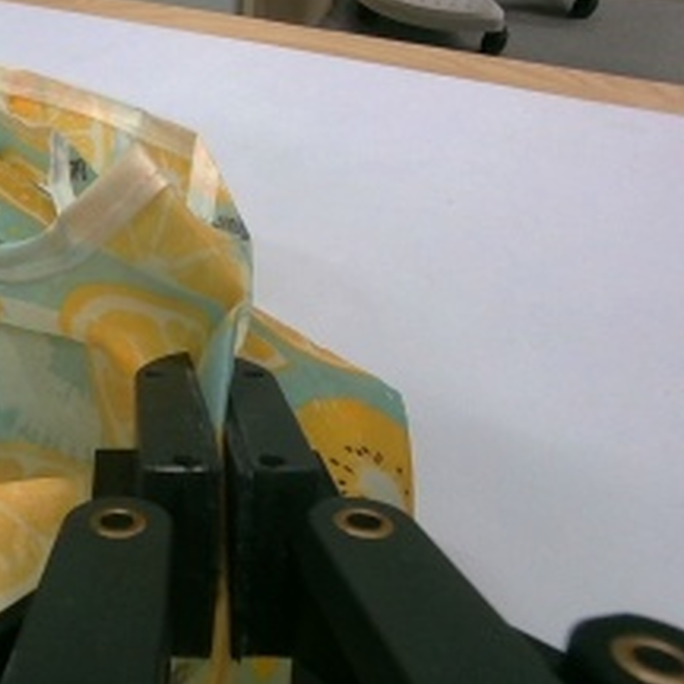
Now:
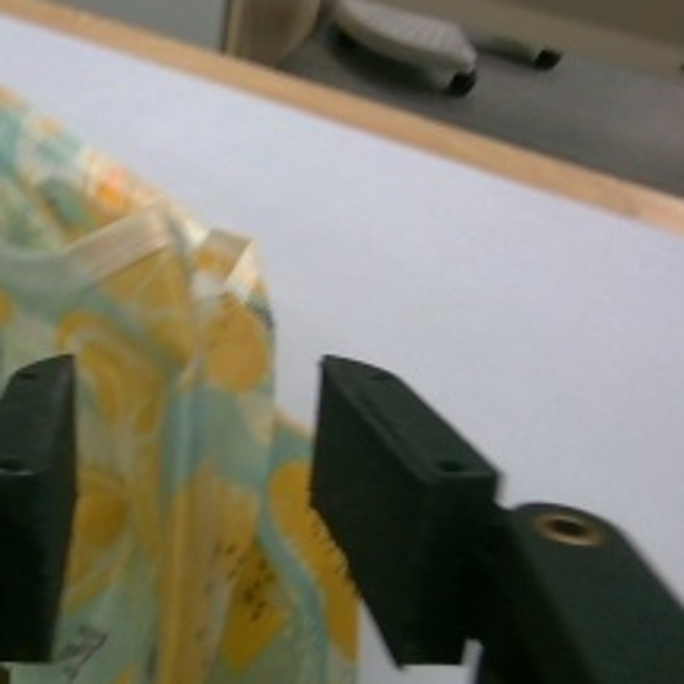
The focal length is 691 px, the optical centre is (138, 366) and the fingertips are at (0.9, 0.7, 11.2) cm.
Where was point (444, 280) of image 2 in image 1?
[491, 200]
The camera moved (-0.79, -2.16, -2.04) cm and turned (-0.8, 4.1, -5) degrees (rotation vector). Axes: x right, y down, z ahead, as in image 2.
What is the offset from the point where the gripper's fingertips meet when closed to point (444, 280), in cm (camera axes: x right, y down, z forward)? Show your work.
Same point in image 1: (491, 200)
Lens distortion: small
Without the rotation = (491, 200) rotated by (0.8, -4.1, 5) degrees = (445, 224)
Disparity in y = 224 - 280 = -56 px
Pixels from centre = 224 - 366 = -142 px
Depth = (focal length * move down - pixels from centre * move ahead) / disparity = (691 * (-2.16) - (-142) * (-2.04)) / (-56) = (-1492.56 - 289.68) / (-56) = -1782.24 / (-56) = 31.8 cm
Right of the camera = (x - centre x) * depth / focal length = (444 - 138) * 31.8 / 691 = 14.1 cm
Down from the camera = (y - centre y) * depth / focal length = (280 - 366) * 31.8 / 691 = -4.0 cm
From the fingertips = (right, down, depth) - fingertips = (14.1, -4.0, 31.8) - (0.9, 0.7, 11.2) = (13.2, -4.7, 20.6) cm
Between the fingers? no
